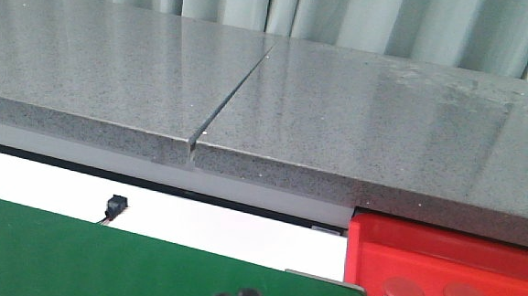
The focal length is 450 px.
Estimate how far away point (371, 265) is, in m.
0.563
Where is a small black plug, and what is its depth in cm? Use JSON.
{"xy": [118, 203], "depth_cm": 59.2}
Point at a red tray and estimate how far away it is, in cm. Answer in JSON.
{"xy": [388, 247], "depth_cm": 59.5}
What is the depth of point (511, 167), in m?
0.632
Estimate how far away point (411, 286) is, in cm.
42.6
